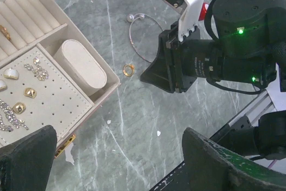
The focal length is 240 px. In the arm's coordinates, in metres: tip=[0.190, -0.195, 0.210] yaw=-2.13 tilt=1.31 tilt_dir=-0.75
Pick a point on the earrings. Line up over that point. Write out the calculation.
Earrings: pixel (15, 106)
Where the gripper would land: (34, 159)
Offset right in the image ≈ -0.044 m
Offset up in the image ≈ 0.042 m
Image right, in the arm's axes = (cos(yaw), sin(yaw)) = (cos(-2.13), sin(-2.13)) = (-0.531, -0.848)
Image up, in the arm's axes = (-sin(yaw), cos(yaw)) = (0.848, -0.531)
Move = offset right × image right + offset up × image up = -0.044 × (-0.531, -0.848) + 0.042 × (0.848, -0.531) = (0.059, 0.015) m
Goal = tip + move = (0.190, -0.195) + (0.059, 0.015) = (0.249, -0.180) m
Distance to move = √(0.059² + 0.015²) = 0.061 m
Lined up to begin with (within 0.02 m)? 0.061 ≥ 0.02, so no
